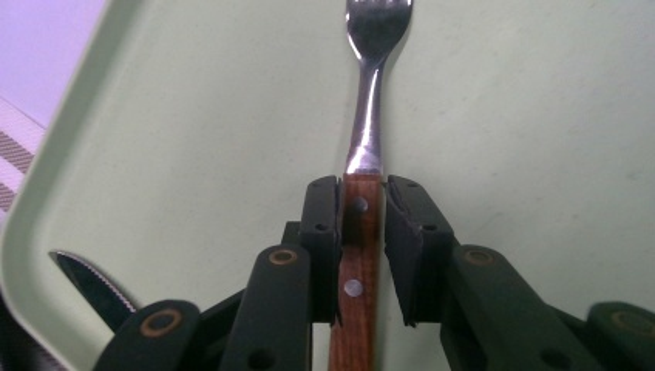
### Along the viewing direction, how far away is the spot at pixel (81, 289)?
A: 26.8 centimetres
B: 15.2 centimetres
B

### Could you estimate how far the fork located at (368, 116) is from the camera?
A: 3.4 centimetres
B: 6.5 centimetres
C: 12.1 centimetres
C

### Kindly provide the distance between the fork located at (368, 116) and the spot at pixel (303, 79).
3.1 centimetres

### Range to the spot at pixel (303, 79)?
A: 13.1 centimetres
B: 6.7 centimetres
A

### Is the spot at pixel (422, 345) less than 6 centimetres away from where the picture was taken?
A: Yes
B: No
B

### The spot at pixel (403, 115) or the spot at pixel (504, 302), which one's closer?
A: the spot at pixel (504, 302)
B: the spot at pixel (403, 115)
A

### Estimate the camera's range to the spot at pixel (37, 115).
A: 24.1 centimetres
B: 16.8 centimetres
B

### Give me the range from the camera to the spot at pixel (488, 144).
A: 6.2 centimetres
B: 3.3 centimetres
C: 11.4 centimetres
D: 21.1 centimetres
C

